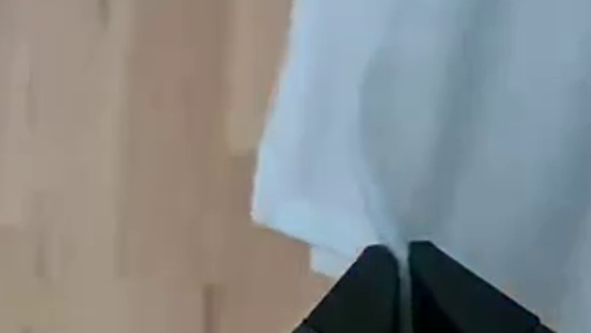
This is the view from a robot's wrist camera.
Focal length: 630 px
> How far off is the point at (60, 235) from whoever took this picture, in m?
0.244 meters.
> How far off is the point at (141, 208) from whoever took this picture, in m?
0.231 meters.
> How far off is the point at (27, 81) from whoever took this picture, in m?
0.255 meters.
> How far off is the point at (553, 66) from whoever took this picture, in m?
0.154 meters.
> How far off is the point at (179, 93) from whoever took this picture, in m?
0.228 meters.
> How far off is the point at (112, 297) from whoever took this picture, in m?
0.233 meters.
